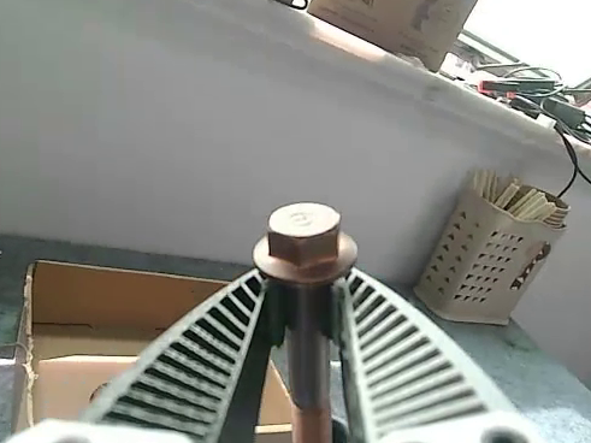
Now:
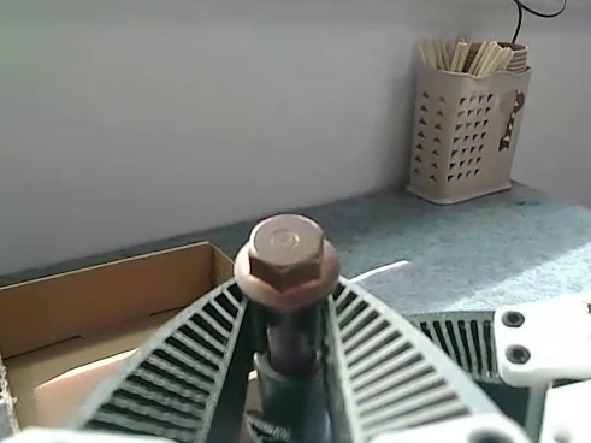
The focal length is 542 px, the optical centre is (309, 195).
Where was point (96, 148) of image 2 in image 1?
[166, 159]
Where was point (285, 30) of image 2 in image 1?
[366, 117]
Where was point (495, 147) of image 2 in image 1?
[507, 284]
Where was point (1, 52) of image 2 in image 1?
[127, 55]
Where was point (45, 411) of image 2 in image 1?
[45, 387]
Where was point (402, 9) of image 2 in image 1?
[473, 134]
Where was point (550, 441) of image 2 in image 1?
out of view
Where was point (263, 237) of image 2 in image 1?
moved
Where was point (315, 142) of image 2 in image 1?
[351, 219]
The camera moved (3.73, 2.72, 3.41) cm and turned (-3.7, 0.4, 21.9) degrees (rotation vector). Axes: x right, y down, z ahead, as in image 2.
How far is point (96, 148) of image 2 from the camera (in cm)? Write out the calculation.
In image 1: (166, 159)
Lens distortion: small
With the camera's turn undone = (166, 159) rotated by (3.7, -0.4, -21.9) degrees = (152, 182)
Shift in x = 152 - 96 = 56 px
Pixels from centre = 152 - 309 = -157 px
Depth = (focal length · move right - pixels from centre · move ahead) / shift = (542 · 3.73 - (-157) · 3.41) / 56 = (2021.66 - (-535.37)) / 56 = 2557.03 / 56 = 45.7 cm
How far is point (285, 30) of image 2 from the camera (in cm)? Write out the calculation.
In image 1: (366, 117)
Lens distortion: small
With the camera's turn undone = (366, 117) rotated by (3.7, -0.4, -21.9) degrees = (323, 67)
Shift in x = 323 - 285 = 38 px
Pixels from centre = 323 - 309 = 14 px
Depth = (focal length · move right - pixels from centre · move ahead) / shift = (542 · 3.73 - 14 · 3.41) / 38 = (2021.66 - 47.74) / 38 = 1973.92 / 38 = 51.9 cm
